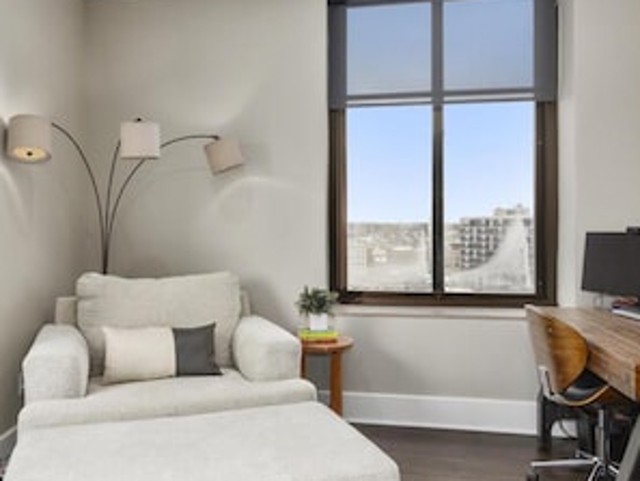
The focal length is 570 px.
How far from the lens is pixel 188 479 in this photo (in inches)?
64.1

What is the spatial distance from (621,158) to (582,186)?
26cm

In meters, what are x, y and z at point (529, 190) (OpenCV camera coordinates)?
(1.26, -0.31, 3.66)

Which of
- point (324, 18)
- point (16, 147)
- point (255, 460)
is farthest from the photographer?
point (324, 18)

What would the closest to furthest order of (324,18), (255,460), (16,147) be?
(255,460), (16,147), (324,18)

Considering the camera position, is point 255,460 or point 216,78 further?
point 216,78

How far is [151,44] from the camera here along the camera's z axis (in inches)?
139

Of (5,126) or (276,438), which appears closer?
(276,438)

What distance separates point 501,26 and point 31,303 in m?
3.20

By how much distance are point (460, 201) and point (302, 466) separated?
91.6 inches

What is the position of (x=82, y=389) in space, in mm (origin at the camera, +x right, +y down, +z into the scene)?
(-1015, 628, 2313)

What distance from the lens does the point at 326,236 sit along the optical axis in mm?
3498

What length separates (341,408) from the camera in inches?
126

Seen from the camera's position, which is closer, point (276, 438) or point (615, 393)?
point (276, 438)

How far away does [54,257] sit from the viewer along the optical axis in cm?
313

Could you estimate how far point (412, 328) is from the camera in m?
3.54

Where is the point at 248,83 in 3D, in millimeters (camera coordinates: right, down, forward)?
(-466, -991, 3498)

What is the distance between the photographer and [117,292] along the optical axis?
113 inches

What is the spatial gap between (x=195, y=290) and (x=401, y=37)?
207 centimetres

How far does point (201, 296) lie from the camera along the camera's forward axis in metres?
3.00

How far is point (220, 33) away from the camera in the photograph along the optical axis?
3.49 m

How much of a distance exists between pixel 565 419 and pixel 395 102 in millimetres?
2097

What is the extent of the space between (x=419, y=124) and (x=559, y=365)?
68.8 inches
